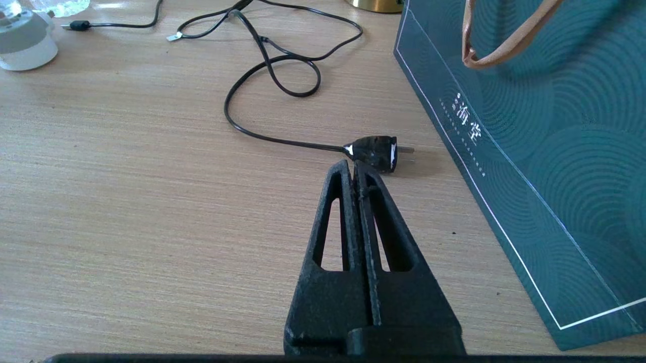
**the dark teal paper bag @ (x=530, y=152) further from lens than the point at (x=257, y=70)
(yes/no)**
No

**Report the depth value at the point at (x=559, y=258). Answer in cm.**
About 19.5 cm.

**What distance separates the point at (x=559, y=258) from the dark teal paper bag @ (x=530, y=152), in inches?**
I get 2.6 in.

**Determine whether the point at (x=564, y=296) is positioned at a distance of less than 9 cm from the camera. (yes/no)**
No

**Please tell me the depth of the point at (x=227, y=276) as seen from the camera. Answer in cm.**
I'd say 22.5 cm.

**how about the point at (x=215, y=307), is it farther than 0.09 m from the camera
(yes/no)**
Yes

